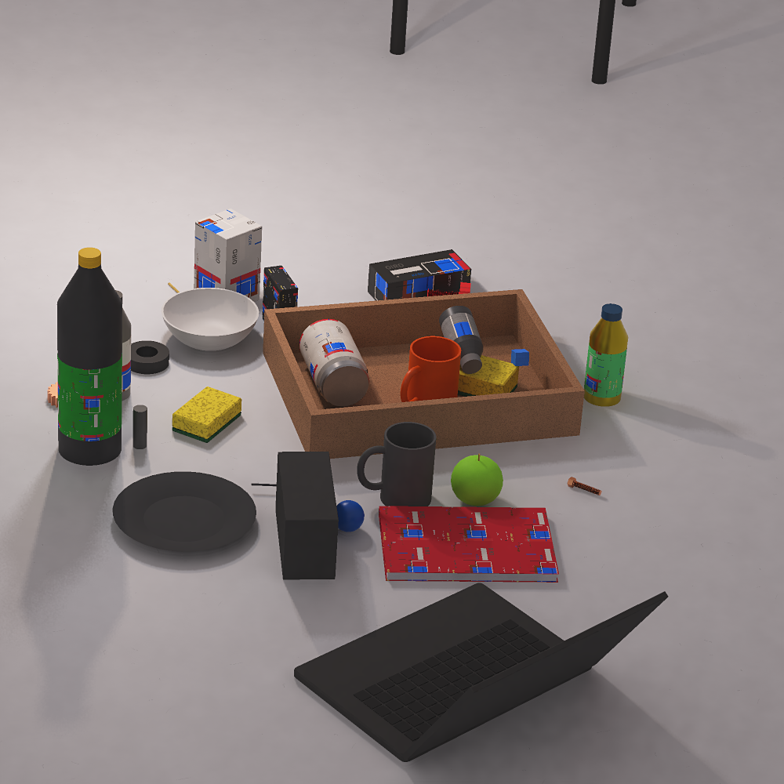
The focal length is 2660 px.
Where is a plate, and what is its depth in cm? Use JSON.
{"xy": [184, 511], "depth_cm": 358.5}
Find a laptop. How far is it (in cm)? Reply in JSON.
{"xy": [449, 658], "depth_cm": 332.4}
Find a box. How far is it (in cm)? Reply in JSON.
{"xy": [306, 515], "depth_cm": 343.2}
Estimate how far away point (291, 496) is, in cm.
346.7
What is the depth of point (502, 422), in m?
3.770
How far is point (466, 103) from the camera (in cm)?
475.7
